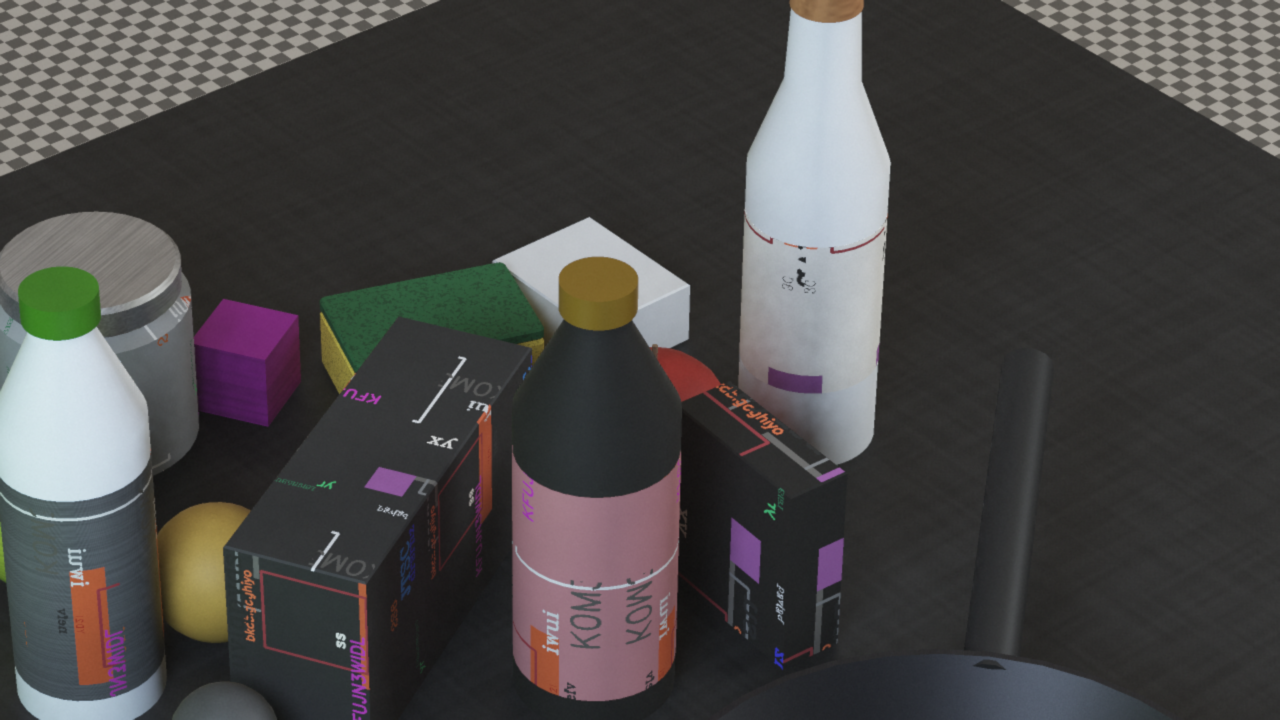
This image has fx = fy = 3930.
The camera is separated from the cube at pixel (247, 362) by 1.70 metres.
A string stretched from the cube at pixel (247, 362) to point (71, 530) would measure 0.22 metres.
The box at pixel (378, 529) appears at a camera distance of 1.51 metres.
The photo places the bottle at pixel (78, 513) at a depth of 1.49 metres.
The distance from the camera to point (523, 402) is 1.49 metres.
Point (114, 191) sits 1.86 metres from the camera.
